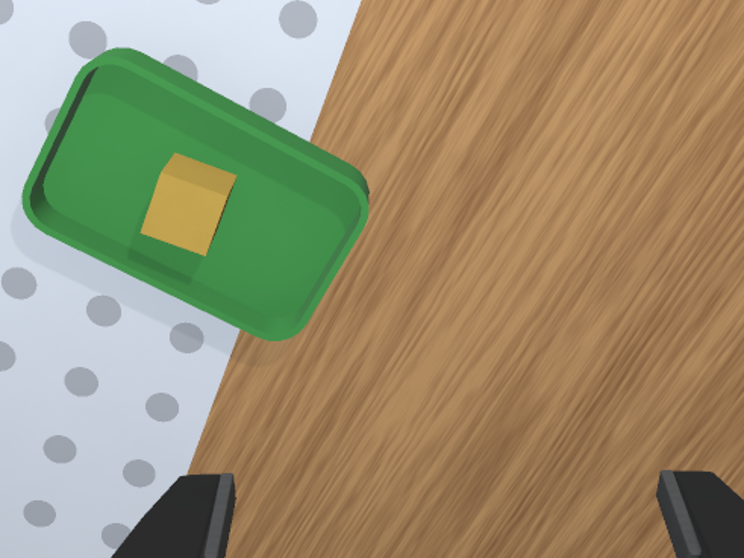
fingertips nearer the cube at (188, 203) or the surface at (658, 410):
the cube at (188, 203)
the tray at (262, 220) sideways distance from gripper:
left by 0.069 m
forward reach from the jaw tips to the tray at (262, 220):
0.270 m
L/R of the surface at (137, 464) w.r.t. gripper:
left
